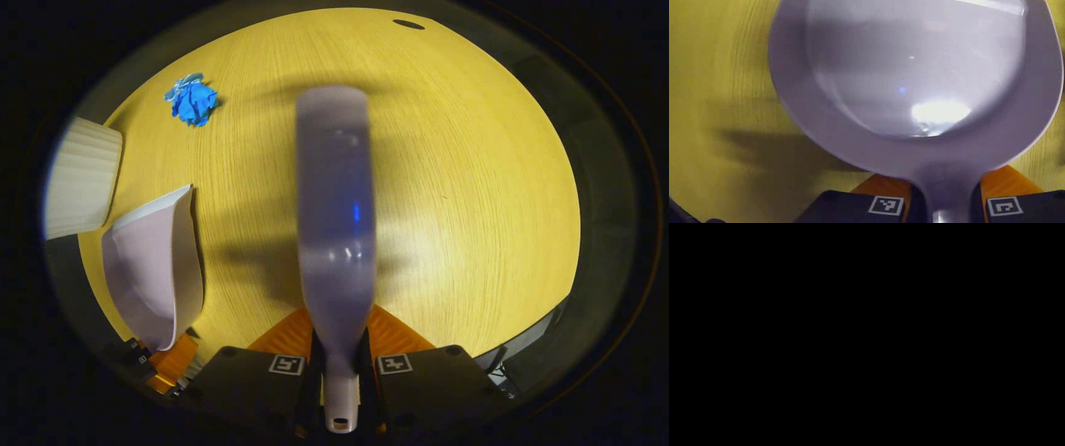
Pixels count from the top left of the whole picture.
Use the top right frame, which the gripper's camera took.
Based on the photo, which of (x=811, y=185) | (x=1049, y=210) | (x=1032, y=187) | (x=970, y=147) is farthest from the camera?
(x=811, y=185)

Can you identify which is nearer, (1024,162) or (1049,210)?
(1049,210)

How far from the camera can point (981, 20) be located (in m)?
0.12

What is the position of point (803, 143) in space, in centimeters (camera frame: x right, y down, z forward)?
(-5.0, 2.8, 16.2)

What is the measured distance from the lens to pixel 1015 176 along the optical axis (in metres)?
0.09

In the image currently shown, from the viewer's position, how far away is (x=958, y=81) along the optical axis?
0.438ft

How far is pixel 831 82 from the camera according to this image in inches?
5.54

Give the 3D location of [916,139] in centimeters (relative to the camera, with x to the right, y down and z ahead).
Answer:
(3.0, 2.0, 13.3)

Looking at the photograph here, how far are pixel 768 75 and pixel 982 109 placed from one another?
16.2cm

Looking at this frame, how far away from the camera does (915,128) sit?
0.14 metres

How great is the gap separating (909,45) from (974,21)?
0.05m

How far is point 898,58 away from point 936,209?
107mm

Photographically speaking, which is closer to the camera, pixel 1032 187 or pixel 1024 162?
pixel 1032 187

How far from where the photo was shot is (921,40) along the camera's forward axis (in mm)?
134

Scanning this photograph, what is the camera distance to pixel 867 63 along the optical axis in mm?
140

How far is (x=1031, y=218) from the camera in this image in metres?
0.05

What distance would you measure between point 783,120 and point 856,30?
94 millimetres

